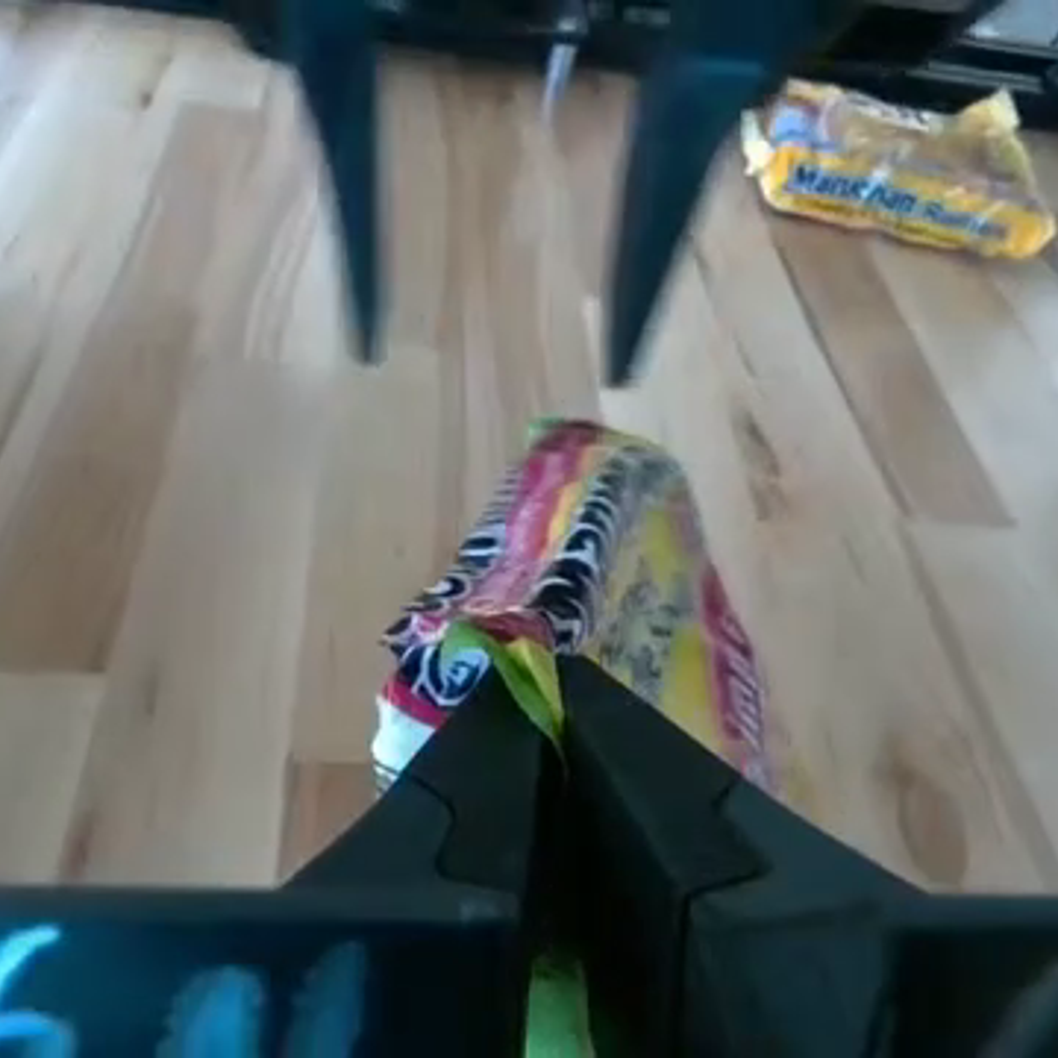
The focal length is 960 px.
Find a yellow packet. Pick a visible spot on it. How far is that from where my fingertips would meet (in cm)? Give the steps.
Where the fingertips would meet: at (553, 704), depth ≈ 11.0 cm
Yellow packet: at (859, 163), depth ≈ 39.1 cm
Ahead = object depth - fingertip depth = 39.1 - 11.0 = 28.1 cm
Right of the fingertips ≈ 15.3 cm
Down from the fingertips ≈ -17.4 cm
Straight-line distance = sqrt(ahead^2 + right^2 + down^2) = sqrt(28.1^2 + 15.3^2 + (-17.4)^2) = 36.4 cm
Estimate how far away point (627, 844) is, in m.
0.07
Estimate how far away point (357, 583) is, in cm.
25.3
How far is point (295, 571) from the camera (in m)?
0.25
